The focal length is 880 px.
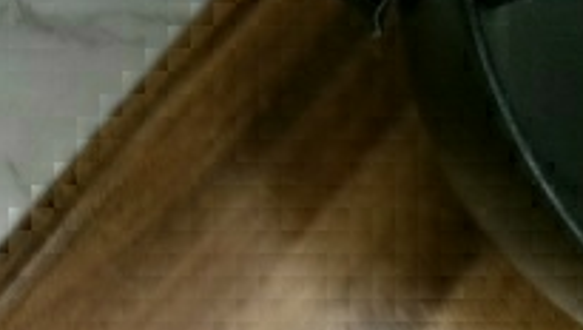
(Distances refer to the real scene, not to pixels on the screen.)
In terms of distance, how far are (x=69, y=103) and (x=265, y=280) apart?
0.08 m

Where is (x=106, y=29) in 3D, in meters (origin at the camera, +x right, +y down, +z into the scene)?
(-0.057, -0.041, 0.266)

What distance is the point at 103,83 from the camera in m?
0.26

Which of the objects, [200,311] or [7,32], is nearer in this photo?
[200,311]

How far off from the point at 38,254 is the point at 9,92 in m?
0.05

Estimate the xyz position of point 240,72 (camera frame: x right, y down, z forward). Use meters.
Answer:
(-0.015, -0.027, 0.254)

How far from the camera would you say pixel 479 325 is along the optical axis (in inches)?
9.64

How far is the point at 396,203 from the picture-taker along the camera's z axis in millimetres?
249

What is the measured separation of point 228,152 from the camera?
9.80 inches

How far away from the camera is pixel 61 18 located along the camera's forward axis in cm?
26.6

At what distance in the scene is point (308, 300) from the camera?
0.24 meters

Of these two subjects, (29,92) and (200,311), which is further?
(29,92)

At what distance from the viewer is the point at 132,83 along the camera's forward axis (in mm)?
263

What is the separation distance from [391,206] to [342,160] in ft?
0.06

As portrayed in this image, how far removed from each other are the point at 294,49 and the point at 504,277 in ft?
0.29

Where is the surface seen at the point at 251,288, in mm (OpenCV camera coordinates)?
(-11, 34, 242)

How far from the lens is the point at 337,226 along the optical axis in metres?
0.25

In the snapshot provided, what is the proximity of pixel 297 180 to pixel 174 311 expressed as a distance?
50mm

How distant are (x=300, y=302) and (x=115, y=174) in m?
0.06

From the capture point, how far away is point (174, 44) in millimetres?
255
